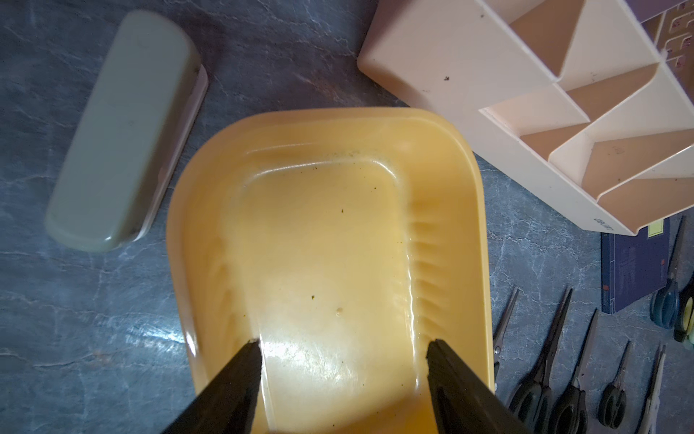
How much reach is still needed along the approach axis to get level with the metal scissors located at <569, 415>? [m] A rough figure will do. 0.10 meters
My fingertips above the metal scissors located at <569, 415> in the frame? yes
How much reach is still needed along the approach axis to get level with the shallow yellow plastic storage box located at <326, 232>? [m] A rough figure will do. 0.09 meters
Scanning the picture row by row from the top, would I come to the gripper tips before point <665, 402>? yes
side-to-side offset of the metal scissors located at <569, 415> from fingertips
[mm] right: 280 millimeters
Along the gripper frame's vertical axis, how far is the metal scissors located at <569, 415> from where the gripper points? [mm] down: 255 millimeters
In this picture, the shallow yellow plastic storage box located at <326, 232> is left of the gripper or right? left
